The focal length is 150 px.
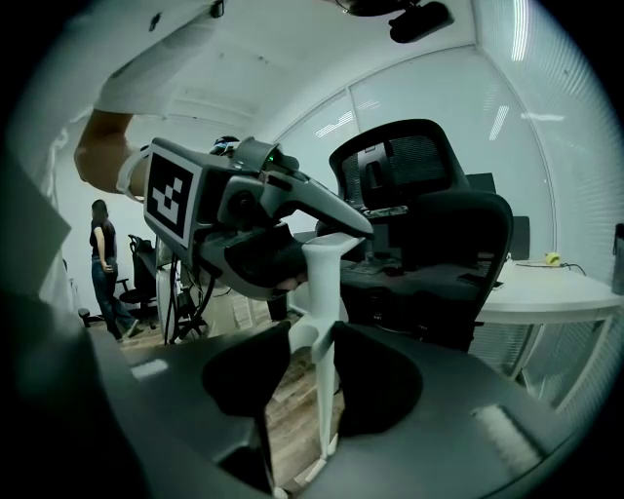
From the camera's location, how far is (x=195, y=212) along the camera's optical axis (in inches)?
3.21

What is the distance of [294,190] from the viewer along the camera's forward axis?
0.128 metres

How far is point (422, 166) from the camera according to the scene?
9.10 inches

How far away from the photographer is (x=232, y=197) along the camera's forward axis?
9.5 cm

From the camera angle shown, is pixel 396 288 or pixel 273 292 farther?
pixel 396 288

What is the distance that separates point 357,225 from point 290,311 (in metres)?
2.046

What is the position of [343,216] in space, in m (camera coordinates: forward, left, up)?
(0.129, -0.029, 0.030)

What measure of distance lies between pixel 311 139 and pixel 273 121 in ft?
3.709

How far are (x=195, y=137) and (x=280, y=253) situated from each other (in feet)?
11.461

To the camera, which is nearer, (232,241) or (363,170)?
(232,241)

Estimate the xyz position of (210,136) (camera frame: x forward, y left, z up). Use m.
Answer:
(2.100, 1.960, 2.199)

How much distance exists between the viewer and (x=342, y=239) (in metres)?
0.121

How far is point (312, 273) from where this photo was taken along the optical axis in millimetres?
108

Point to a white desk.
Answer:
[546, 293]

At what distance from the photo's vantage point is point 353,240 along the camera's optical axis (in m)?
0.128

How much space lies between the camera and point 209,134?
6.808 feet

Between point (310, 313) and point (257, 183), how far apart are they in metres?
0.108

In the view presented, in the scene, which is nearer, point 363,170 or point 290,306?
point 363,170
